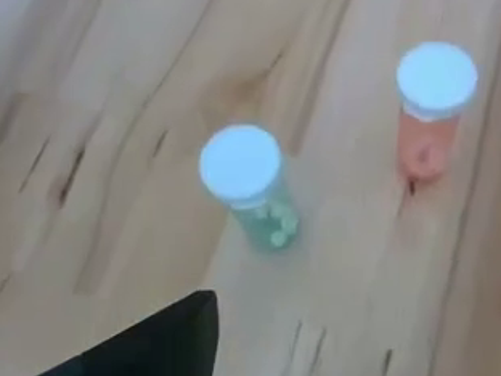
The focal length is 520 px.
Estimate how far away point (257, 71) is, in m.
0.254
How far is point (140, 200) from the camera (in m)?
0.235
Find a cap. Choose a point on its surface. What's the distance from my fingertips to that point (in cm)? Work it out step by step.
Where the fingertips would meet: at (369, 311), depth ~ 11.0 cm
Cap: at (435, 76), depth ~ 17.1 cm
Forward = object depth - fingertip depth = 17.1 - 11.0 = 6.1 cm
Right of the fingertips ~ 2.8 cm
Down from the fingertips ~ -6.7 cm
Distance = sqrt(forward**2 + right**2 + down**2) = sqrt(6.1**2 + 2.8**2 + (-6.7)**2) = 9.5 cm
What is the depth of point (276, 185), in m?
0.169
